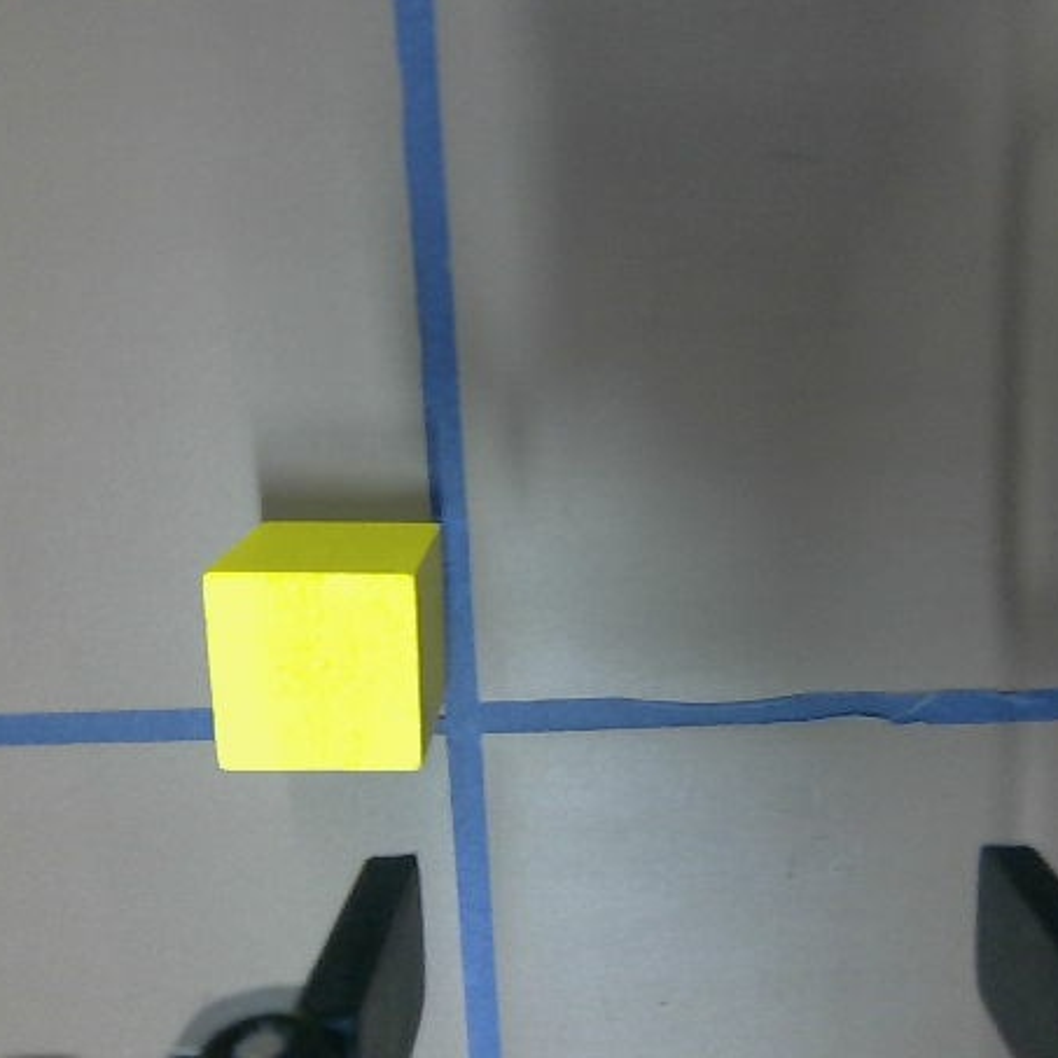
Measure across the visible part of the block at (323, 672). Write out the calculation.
Real span ≈ 6.7 cm
Edges: (323, 521), (323, 769)
Span in the image = 769 − 521 = 248 px
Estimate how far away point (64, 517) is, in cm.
30.0
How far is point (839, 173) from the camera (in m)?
0.285
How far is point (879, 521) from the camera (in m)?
0.307
